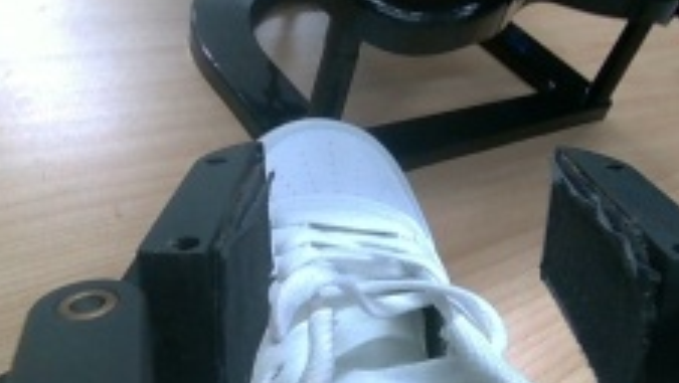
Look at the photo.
Operator: If I'm looking through this camera, how far away is the point at column 611, row 363, in cm? No need to be exact. Write numbers in words.
Robot: nine centimetres
Operator: Okay, the point at column 544, row 4 versus the point at column 378, row 98: which one's closer to the camera?
Robot: the point at column 378, row 98
Operator: More than 59 centimetres between the camera and the point at column 288, row 131?
Robot: nope
Operator: Which of the two, the point at column 532, row 357 or the point at column 79, row 28, is further from the camera?
Robot: the point at column 79, row 28
Operator: What depth does the camera see the point at column 381, row 158 at, in cm? No need to be exact. Write numbers in words.
Robot: twenty-six centimetres
Operator: Let me check the distance from the point at column 378, row 98 to the point at column 611, row 363. Give it in cm. No need to be exact. Write numbers in words.
Robot: thirty-three centimetres
